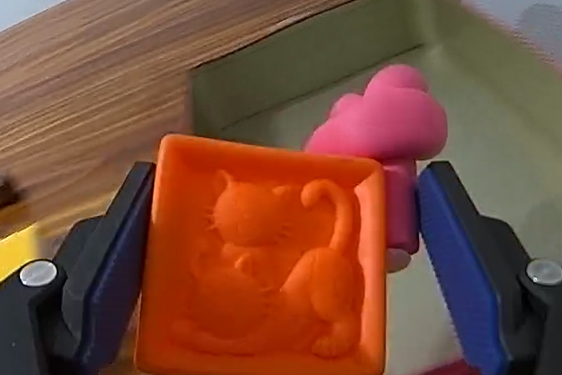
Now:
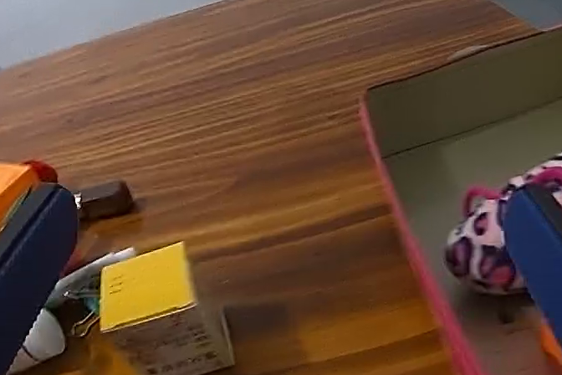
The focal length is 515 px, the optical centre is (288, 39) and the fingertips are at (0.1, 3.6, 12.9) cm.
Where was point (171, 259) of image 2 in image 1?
[20, 245]
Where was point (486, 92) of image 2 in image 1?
[312, 59]
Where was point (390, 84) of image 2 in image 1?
[211, 62]
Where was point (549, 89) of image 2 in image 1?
[382, 48]
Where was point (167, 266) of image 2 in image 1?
[17, 252]
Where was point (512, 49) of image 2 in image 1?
[331, 16]
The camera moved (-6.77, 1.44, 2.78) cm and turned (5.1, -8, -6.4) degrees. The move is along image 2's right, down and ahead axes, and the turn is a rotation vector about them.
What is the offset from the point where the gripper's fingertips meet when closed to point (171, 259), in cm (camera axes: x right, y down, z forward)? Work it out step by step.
Match in image 1: (20, 245)
Lens distortion: too large to triangulate
Estimated depth ~ 21.7 cm
Right of the camera ~ -5.4 cm
Down from the camera ~ 10.1 cm
Offset = (right, down, depth) - fingertips = (-5.4, 10.1, 21.7) - (0.1, 3.6, 12.9) = (-5.5, 6.5, 8.8) cm
Would closing now pinch that exact spot? no
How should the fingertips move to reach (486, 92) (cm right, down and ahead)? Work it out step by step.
Match in image 1: (312, 59)
Lens distortion: too large to triangulate
Estimated depth ~ 32.3 cm
Right of the camera ~ 13.1 cm
Down from the camera ~ 3.5 cm
Offset = (right, down, depth) - fingertips = (13.1, 3.5, 32.3) - (0.1, 3.6, 12.9) = (13.0, -0.1, 19.4) cm
Would closing now pinch that exact spot? no
